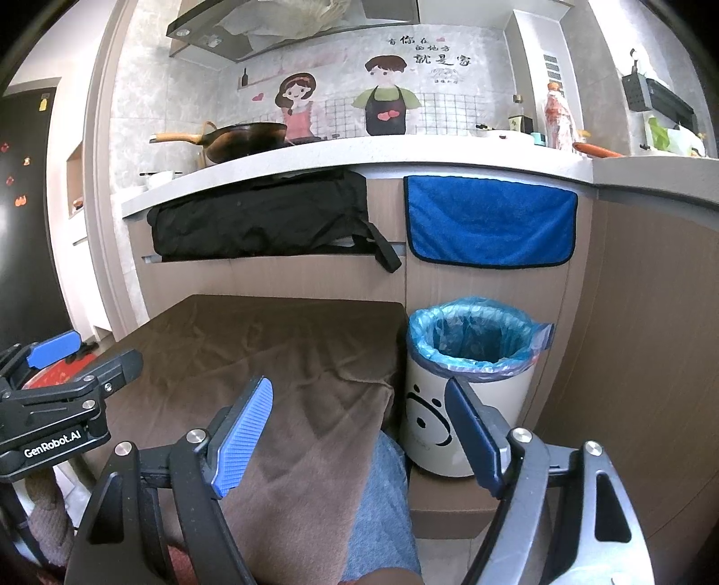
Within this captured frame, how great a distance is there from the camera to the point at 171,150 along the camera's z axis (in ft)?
2.685

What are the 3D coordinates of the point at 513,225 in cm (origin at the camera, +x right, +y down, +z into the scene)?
(29.5, -15.0, 44.9)

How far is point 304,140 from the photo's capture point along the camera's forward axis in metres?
0.996

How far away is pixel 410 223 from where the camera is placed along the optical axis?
0.499 meters

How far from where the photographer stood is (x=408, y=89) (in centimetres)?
82.1

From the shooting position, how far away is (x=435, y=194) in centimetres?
46.8

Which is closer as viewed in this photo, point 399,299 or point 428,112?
point 399,299

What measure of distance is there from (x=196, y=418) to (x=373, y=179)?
49.4 centimetres

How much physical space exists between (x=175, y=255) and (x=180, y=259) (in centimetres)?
2.3

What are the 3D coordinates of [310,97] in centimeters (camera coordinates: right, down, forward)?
(-19.8, -86.3, 91.1)

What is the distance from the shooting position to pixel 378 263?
56.0 cm

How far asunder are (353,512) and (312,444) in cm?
8.7

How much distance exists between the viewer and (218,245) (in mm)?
614

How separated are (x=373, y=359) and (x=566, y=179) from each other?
1.670 ft

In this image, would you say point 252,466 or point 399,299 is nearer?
point 252,466

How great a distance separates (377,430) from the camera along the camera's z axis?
275 mm

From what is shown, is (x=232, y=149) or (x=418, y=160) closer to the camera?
(x=418, y=160)

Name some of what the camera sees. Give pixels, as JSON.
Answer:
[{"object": "bin", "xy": [498, 400]}]
